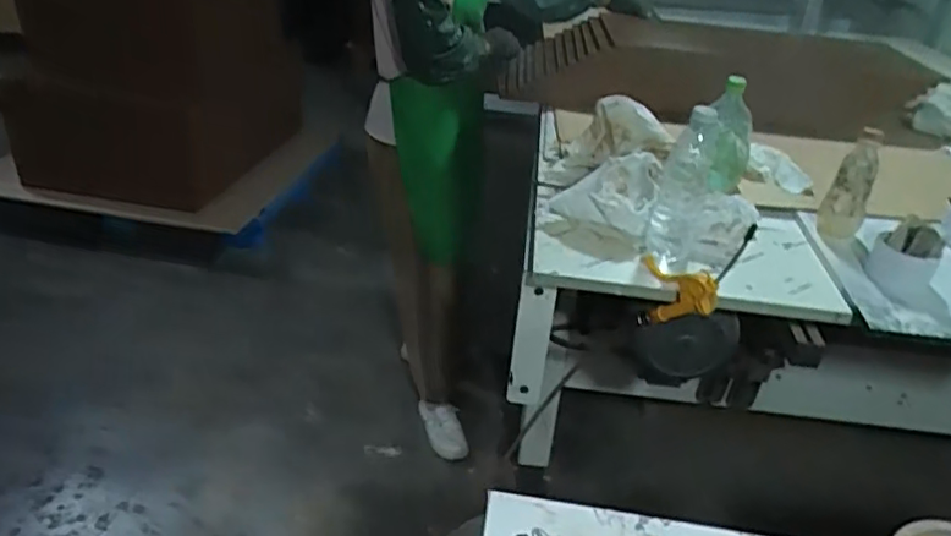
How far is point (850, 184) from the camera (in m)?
1.062
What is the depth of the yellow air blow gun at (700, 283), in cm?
93.9
